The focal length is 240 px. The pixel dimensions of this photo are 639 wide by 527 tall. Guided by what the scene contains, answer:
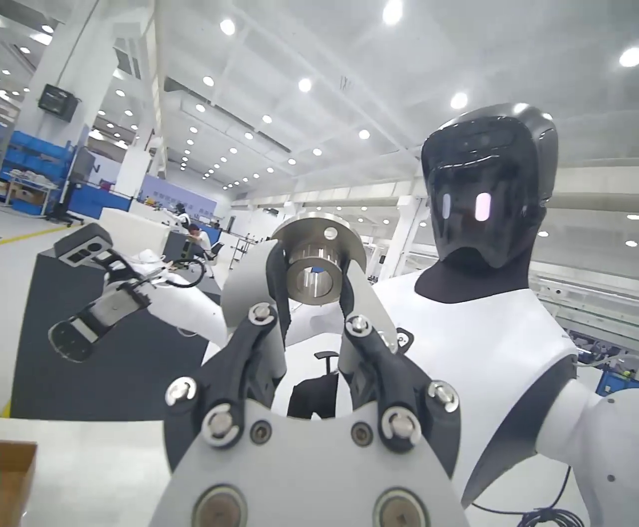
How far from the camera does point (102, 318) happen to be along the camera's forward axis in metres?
0.339

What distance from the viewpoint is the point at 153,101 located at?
6.058 meters

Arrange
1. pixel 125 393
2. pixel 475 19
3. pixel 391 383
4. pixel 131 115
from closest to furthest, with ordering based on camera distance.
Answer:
1. pixel 391 383
2. pixel 125 393
3. pixel 475 19
4. pixel 131 115

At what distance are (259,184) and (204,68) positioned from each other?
3.910 meters

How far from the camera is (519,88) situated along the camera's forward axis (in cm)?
379.7

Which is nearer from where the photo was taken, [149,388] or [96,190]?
[149,388]

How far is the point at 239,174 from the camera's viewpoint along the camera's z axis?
28.852 ft

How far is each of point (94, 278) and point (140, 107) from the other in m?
8.307

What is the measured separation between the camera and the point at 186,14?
176.13 inches

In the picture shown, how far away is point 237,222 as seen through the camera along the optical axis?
8246 millimetres

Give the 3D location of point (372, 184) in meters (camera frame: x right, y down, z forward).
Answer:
(2.065, -2.811, 8.095)

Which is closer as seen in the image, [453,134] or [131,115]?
[453,134]

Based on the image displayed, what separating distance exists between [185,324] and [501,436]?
57.5 cm

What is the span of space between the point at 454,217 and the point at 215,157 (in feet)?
31.340

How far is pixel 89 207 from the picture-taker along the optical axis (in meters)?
5.501

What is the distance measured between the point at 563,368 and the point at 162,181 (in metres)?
8.893

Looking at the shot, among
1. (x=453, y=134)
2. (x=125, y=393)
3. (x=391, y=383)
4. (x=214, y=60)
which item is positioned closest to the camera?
(x=391, y=383)

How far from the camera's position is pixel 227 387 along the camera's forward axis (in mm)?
66

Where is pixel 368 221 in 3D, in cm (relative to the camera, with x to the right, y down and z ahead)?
(213.6, -170.3, 892.4)

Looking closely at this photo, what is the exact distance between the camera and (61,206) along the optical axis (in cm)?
492.3

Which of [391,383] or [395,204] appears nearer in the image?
[391,383]

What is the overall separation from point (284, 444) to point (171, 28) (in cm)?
787.6

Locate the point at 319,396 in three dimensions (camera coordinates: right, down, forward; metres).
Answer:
(0.046, 0.732, 1.340)
